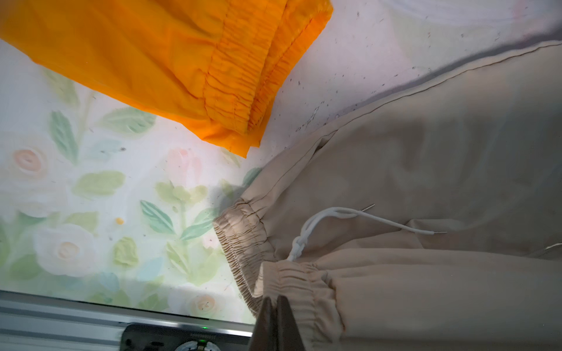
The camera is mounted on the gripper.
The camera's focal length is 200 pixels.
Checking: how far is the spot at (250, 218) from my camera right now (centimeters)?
Somewhere near 22.5 centimeters.
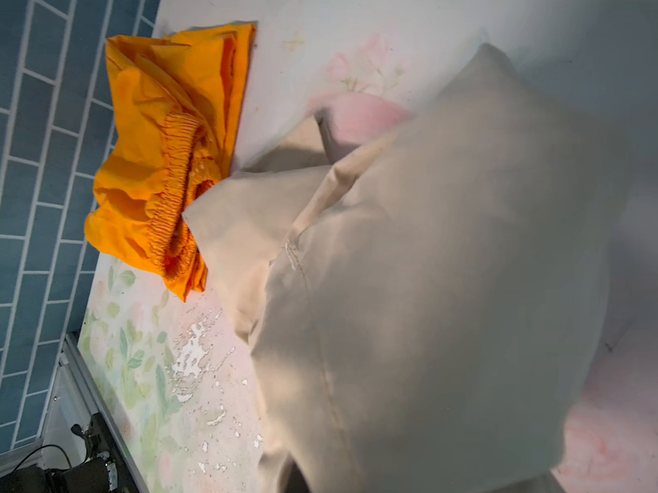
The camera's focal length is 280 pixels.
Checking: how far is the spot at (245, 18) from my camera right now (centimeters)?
Somewhere near 35.4 centimeters.
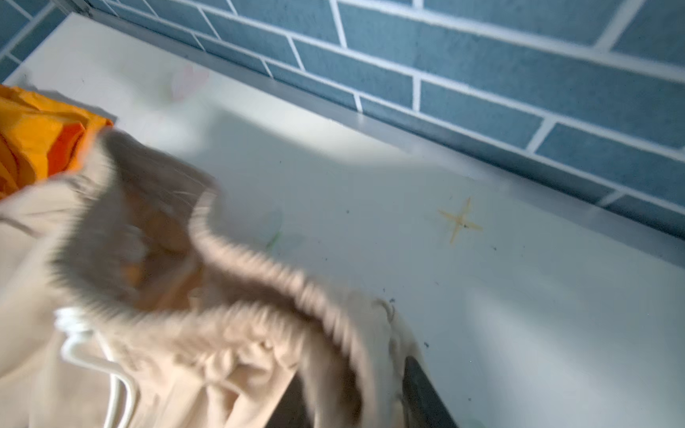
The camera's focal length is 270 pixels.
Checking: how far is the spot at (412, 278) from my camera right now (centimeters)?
Somewhere near 19.5 centimeters.
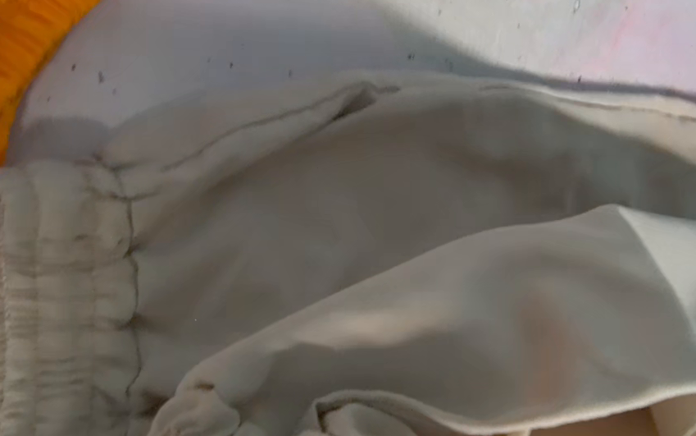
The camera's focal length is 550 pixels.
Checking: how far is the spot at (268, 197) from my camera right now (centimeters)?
Somewhere near 22.4 centimeters.
